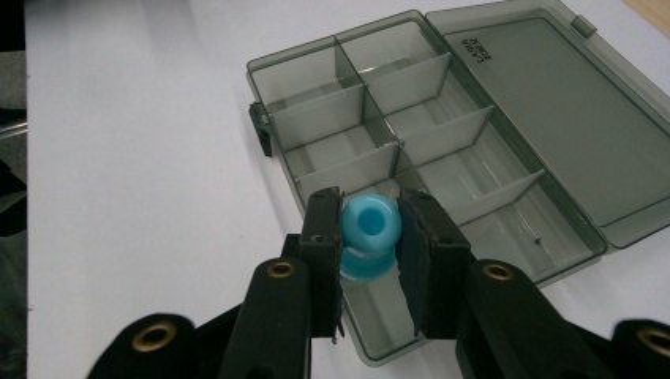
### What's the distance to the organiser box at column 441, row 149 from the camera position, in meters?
Around 0.226 meters.

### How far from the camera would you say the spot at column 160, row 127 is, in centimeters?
Around 26.1 centimeters.

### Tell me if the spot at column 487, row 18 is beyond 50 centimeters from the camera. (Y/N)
N.

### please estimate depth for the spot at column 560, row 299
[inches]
Around 7.7 inches.

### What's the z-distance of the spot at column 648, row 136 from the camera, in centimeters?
Around 23.3 centimeters.

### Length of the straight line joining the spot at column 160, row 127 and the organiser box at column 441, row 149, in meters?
Around 0.207 meters.

